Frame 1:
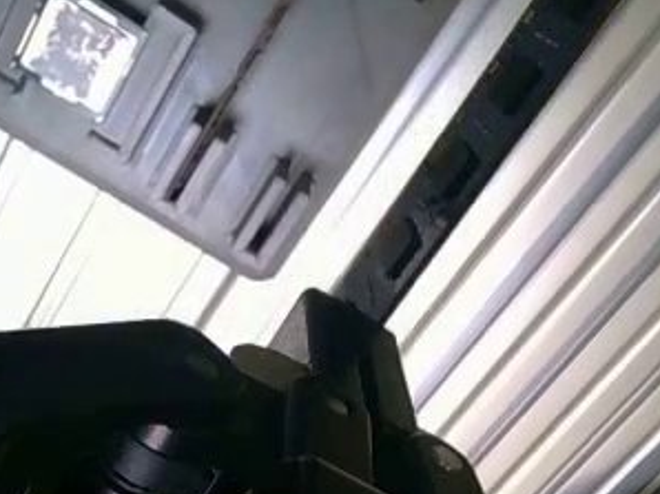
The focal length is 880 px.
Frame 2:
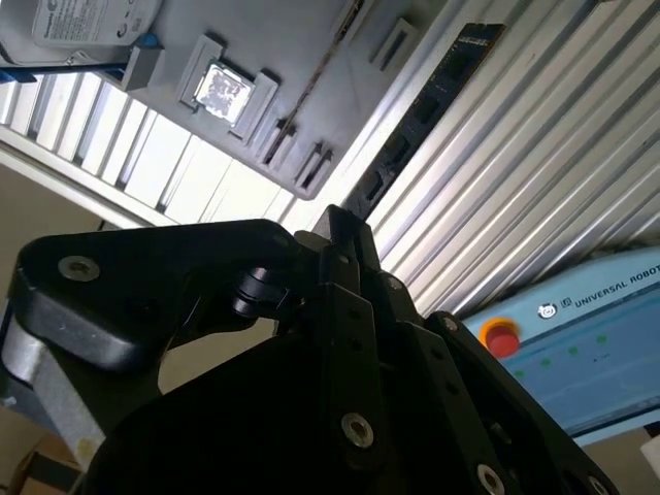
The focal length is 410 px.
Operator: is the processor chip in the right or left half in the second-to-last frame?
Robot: Left
